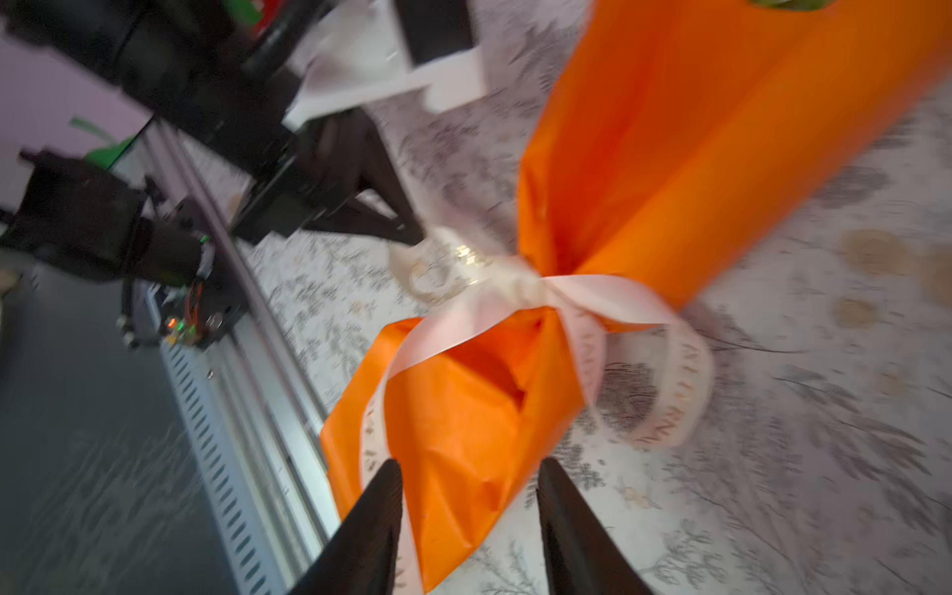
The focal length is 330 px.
Is the orange paper at (452,412) located up or down from the cream ribbon at (519,288), as seen in the picture?
Down
Quick check: is the end effector to the right of the cream ribbon at (519,288)?
No
